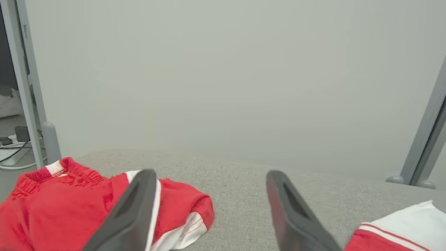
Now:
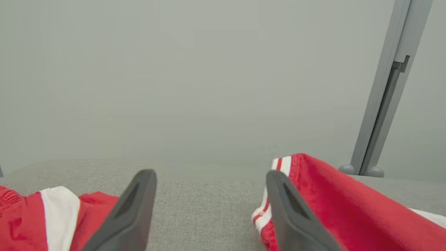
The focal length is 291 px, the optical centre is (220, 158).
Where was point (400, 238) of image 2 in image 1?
moved
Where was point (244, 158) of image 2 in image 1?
[289, 161]
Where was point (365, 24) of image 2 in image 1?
[427, 33]
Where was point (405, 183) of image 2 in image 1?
out of view
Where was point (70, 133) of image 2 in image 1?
[126, 125]
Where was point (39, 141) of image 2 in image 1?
[97, 131]
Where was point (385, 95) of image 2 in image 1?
[443, 107]
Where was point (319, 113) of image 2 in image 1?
[371, 121]
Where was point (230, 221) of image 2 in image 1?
hidden
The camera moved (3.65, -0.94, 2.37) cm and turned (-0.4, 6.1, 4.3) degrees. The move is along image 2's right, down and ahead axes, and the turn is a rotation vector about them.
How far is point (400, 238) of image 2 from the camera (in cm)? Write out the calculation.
Same point in image 1: it moved, so can't triangulate
Depth ≈ 20.4 cm
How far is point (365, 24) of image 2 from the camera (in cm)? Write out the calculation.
Same point in image 1: (427, 33)
Lens distortion: too large to triangulate
Depth ≈ 56.7 cm
